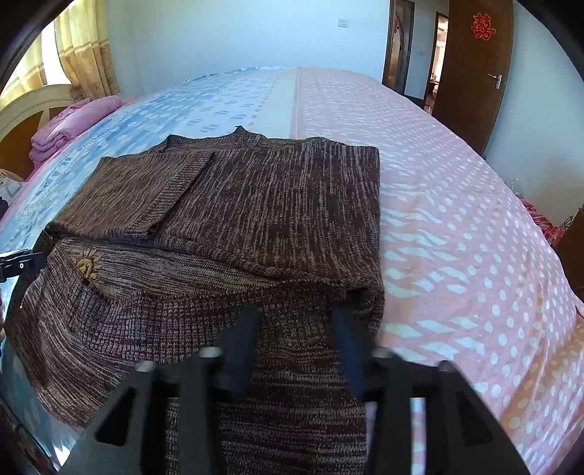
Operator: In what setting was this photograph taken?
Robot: The photograph was taken in a bedroom, with the items resting on a bed.
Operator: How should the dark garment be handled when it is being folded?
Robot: It should be grasped gently by its edge and folded over slowly so that the fabric does not snag or bunch.
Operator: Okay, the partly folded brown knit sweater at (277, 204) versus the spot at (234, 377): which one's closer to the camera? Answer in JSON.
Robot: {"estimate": "spot at (234, 377)"}
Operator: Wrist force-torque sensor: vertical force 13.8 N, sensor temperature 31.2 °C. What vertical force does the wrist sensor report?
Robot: 13.8 N
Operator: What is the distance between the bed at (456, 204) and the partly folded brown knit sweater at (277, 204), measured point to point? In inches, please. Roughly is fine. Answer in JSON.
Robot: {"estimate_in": 7}
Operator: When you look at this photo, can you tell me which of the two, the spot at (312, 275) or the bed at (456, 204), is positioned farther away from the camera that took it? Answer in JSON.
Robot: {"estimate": "bed at (456, 204)"}
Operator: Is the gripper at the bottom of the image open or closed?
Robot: The gripper is open, with a clear gap between its two fingers.
